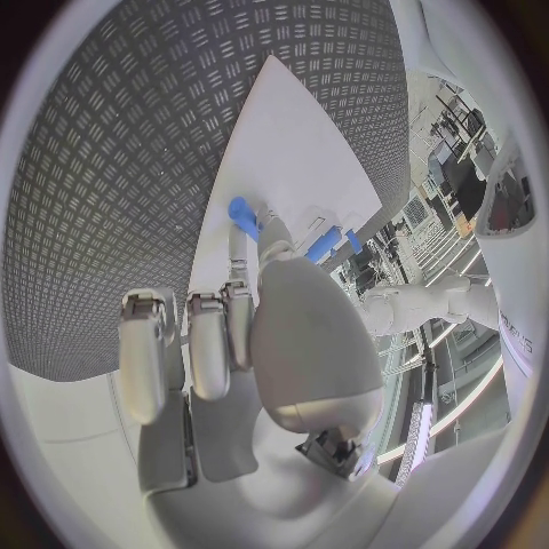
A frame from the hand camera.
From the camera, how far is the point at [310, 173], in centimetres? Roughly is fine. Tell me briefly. The camera sees the point at [310, 173] at a depth of 12 centimetres.
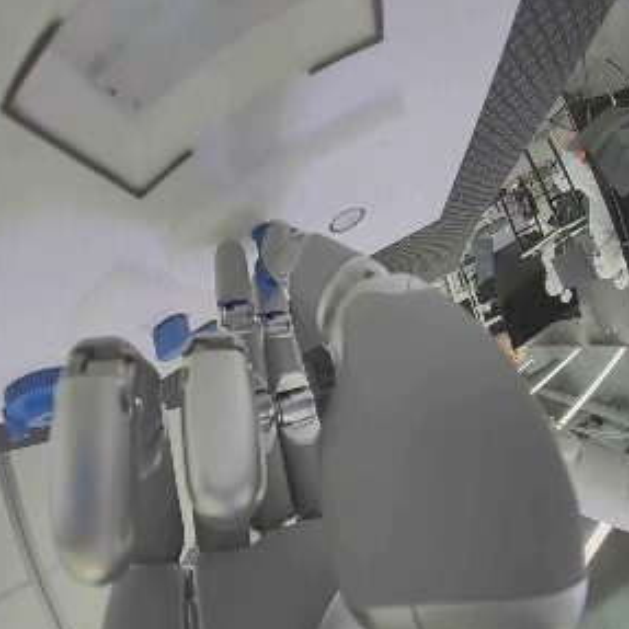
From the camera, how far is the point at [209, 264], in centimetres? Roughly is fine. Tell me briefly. The camera sees the point at [209, 264] at a depth of 14 centimetres.
